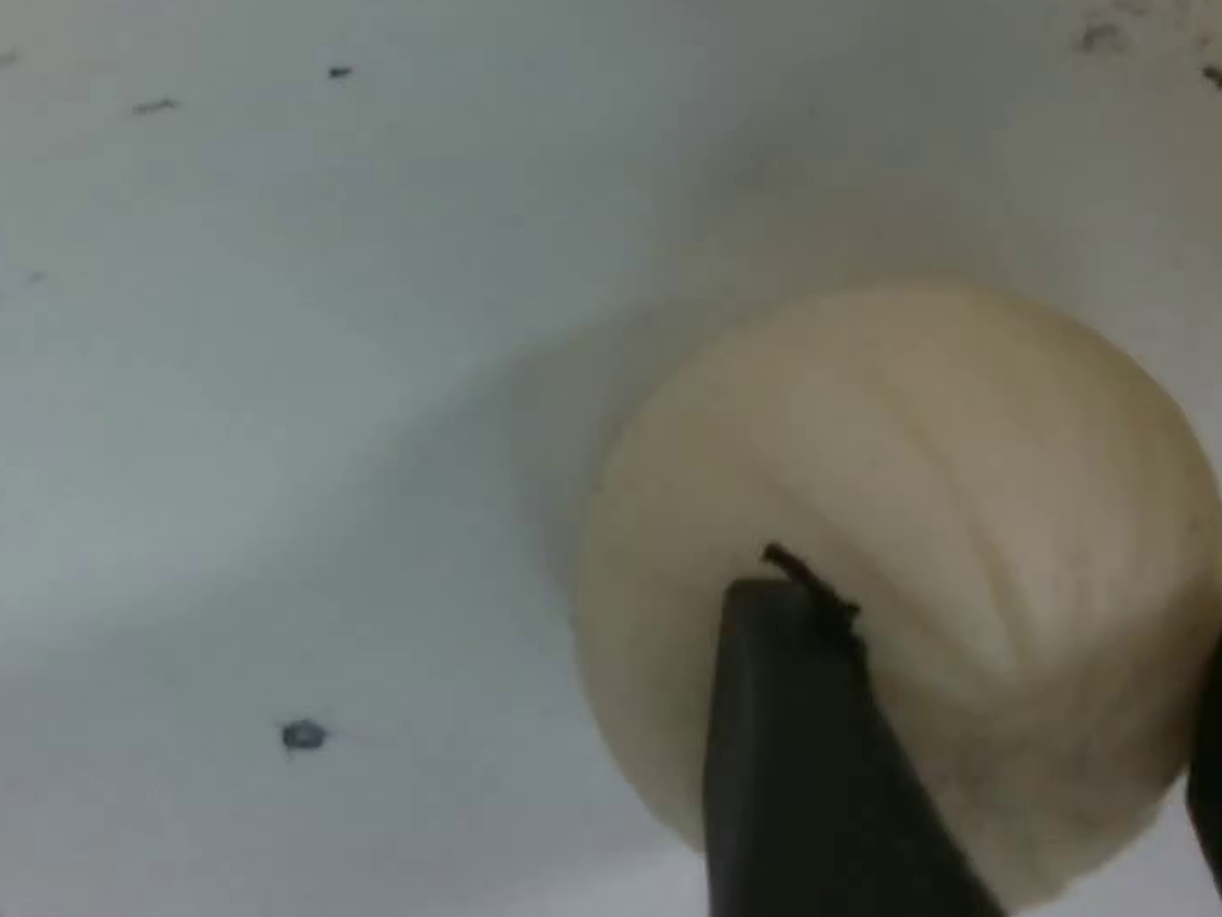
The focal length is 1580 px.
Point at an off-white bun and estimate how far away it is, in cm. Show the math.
Pixel: (917, 431)
Endpoints: (589, 517), (1212, 643)
Apparent size = √((1212 - 589)² + (643 - 517)²) = 636 px
Actual size ≈ 4.8 cm
Distance from the camera = focal length × actual size / apparent size = 1580 × 4.8 / 636 = 11.9 cm
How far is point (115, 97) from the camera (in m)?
0.14
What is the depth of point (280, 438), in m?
0.15
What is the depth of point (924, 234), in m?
0.15
